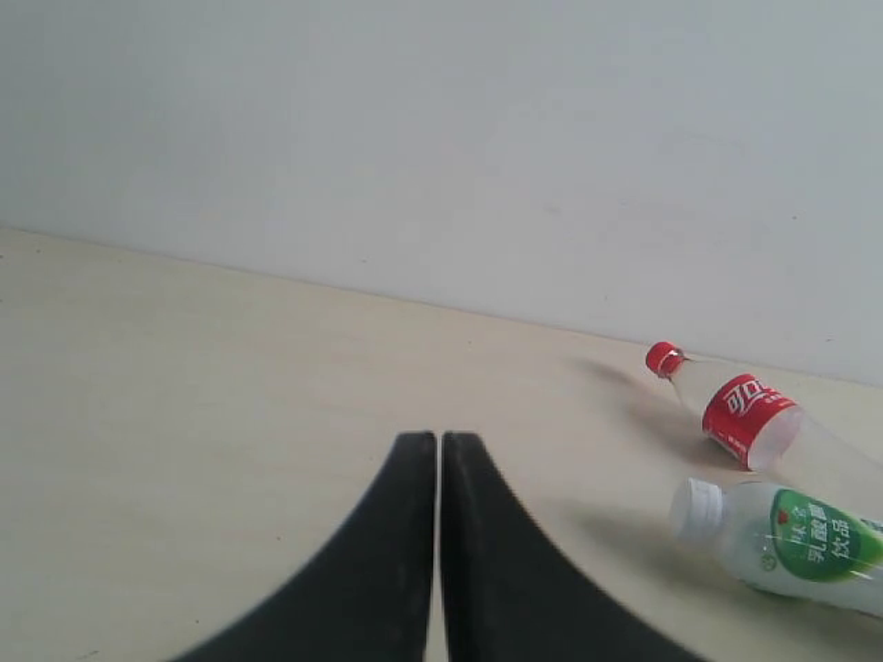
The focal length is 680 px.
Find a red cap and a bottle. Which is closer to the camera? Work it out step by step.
Red cap: at (664, 359), depth: about 61.5 cm
Bottle: at (774, 537), depth: about 38.0 cm
Comparison: 38.0 < 61.5
Closer to the camera: bottle
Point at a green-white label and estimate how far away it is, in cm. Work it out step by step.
Position in the image: (822, 544)
Edge pixels: (808, 579), (836, 509)
Apparent span = sqrt((836 - 808)^2 + (579 - 509)^2) = 75 px
Real span: about 4.3 cm
Depth = focal length * real span / apparent span = 680 * 4.3 / 75 = 39.0 cm
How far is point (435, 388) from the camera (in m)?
0.561
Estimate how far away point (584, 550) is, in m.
0.425
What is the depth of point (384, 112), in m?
0.613
